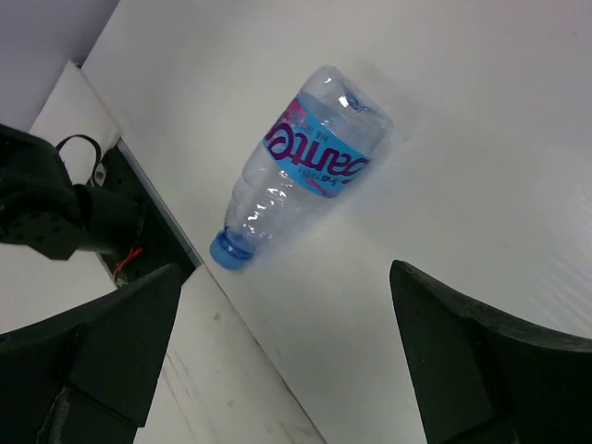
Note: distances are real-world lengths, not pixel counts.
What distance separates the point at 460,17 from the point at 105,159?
14.82 inches

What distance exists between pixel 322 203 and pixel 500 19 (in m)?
0.17

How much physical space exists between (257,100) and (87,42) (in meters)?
0.34

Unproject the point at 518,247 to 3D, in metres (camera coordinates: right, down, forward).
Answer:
(0.127, 0.013, 0.208)

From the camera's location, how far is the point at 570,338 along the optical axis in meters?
0.07

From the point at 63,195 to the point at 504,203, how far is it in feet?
1.01

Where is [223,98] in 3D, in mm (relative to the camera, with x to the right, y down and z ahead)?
(-69, -117, 339)

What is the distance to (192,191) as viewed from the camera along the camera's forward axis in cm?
34.1

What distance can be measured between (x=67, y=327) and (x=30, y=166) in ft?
0.82

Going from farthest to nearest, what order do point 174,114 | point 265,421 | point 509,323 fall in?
1. point 174,114
2. point 265,421
3. point 509,323

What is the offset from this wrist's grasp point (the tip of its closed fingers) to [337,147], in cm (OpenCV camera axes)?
(2.9, -6.6, 7.1)

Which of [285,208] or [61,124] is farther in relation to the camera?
[61,124]

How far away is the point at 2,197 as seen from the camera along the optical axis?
25.1 cm

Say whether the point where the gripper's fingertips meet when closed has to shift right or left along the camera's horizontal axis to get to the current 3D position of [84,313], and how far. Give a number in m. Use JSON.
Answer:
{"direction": "left", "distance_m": 0.050}

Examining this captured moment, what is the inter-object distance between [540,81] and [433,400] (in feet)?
0.67

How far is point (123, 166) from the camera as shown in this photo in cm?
39.7

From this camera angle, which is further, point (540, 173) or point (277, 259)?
point (277, 259)

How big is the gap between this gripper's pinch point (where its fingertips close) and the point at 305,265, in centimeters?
12.5

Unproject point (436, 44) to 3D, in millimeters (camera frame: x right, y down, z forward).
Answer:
(95, -123, 248)

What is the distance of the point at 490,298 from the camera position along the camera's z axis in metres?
0.21

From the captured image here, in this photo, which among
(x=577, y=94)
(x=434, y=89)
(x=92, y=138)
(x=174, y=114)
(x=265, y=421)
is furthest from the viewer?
(x=92, y=138)

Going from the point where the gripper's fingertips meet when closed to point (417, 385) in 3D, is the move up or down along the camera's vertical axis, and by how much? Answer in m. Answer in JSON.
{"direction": "down", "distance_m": 0.033}

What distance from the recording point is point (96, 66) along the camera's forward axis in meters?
0.46

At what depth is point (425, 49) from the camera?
0.25 m

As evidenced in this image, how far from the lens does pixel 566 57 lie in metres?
0.21

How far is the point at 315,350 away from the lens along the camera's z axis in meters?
0.26
